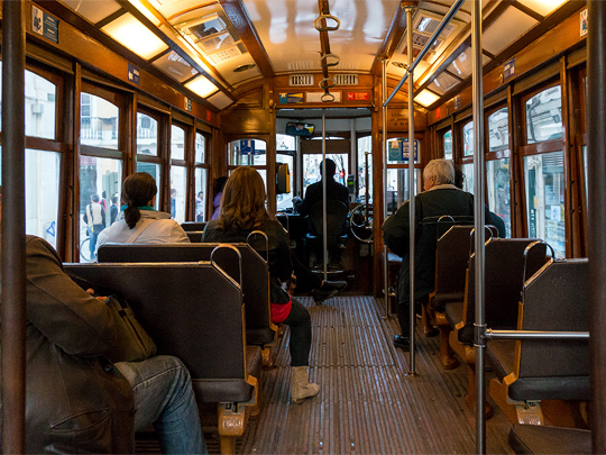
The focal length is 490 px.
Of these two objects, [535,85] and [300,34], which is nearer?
[535,85]

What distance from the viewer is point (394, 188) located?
6624 mm

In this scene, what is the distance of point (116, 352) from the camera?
1.64 m

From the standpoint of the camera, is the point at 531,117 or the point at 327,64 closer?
the point at 531,117

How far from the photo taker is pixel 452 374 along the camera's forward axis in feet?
10.7

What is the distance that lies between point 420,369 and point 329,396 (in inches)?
31.3

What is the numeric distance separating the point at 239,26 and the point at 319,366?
2.76m

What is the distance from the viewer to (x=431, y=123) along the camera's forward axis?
5838 millimetres

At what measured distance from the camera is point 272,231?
9.24 ft

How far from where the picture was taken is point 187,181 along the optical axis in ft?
17.3

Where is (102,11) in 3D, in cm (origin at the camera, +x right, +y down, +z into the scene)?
(-120, -129, 294)

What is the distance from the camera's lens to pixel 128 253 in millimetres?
2450

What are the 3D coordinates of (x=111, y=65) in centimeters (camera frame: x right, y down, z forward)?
(-131, -110, 335)

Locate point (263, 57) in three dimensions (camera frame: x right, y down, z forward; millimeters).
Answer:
(-409, -1742, 5018)

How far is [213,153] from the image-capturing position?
5.93 metres

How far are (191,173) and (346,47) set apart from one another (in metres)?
2.08

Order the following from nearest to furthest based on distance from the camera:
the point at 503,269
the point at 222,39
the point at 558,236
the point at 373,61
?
the point at 503,269 < the point at 558,236 < the point at 222,39 < the point at 373,61

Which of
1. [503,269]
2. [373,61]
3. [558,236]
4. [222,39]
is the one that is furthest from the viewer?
[373,61]

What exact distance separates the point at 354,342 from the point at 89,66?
109 inches

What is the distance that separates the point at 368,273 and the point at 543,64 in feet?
11.0

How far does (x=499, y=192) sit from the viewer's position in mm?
4304

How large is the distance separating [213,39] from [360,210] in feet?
10.3

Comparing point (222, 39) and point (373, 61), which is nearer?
point (222, 39)
